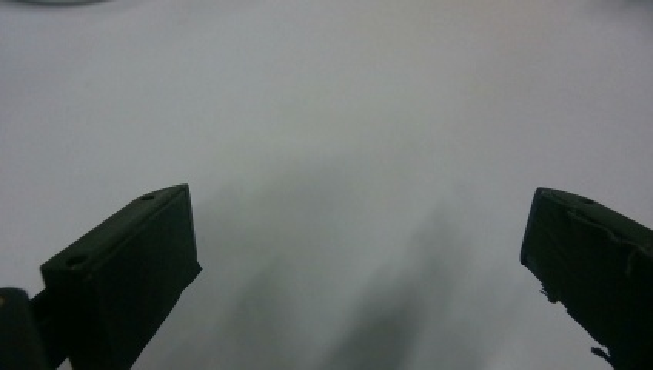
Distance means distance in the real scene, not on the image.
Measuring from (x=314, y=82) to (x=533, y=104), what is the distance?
0.407 ft

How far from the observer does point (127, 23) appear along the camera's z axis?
7.18 inches

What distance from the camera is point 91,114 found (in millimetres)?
151

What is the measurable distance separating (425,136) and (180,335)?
0.14 meters

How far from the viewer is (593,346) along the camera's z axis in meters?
0.13

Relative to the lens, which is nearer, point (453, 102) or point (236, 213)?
point (236, 213)

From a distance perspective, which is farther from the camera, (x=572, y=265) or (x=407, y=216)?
(x=407, y=216)

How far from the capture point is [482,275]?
13.5cm

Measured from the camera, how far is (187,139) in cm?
15.0

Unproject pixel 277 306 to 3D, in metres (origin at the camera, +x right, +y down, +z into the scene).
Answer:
(-0.018, 0.043, 0.120)

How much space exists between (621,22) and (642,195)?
6.02 inches

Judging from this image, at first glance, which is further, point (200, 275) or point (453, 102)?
point (453, 102)

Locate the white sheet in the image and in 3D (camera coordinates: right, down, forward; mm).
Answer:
[324,93], at (-1, -48, 174)

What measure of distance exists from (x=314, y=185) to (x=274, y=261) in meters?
0.04

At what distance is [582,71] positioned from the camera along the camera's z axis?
0.21m

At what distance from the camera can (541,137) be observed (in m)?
0.18

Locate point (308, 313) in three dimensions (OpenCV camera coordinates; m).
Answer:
(-0.006, 0.046, 0.120)

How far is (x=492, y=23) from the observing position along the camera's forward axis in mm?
222
